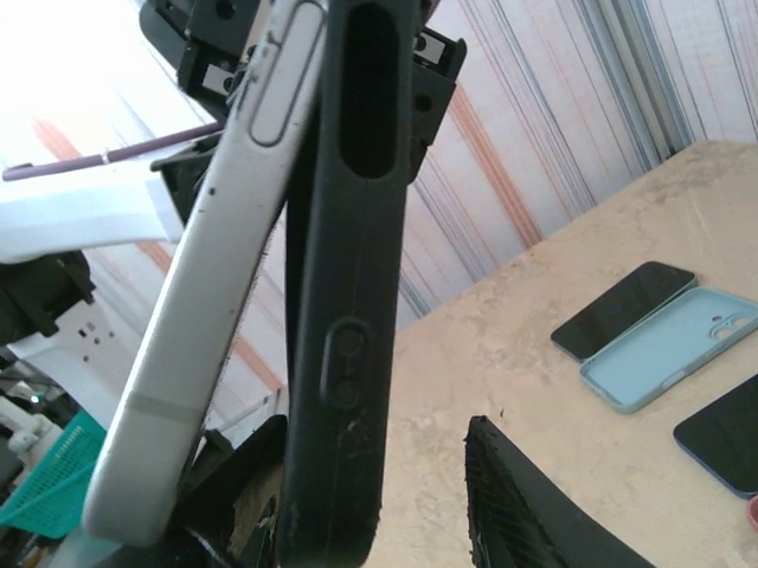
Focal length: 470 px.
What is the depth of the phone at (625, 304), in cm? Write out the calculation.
Actual span ≈ 14.8 cm
Opposite edges: (562, 348), (678, 268)
Span in the image = sqrt((678 - 562)^2 + (348 - 268)^2) = 141 px
Distance = focal length * actual span / span in the image = 470 * 14.8 / 141 = 49.3 cm
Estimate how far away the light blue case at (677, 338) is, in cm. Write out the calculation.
Actual span ≈ 15.2 cm
Opposite edges: (599, 394), (738, 297)
Span in the image = sqrt((738 - 599)^2 + (394 - 297)^2) = 169 px
Distance = focal length * actual span / span in the image = 470 * 15.2 / 169 = 42.3 cm
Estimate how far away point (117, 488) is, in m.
0.061
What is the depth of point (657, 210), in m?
0.615
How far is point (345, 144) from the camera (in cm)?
5.8
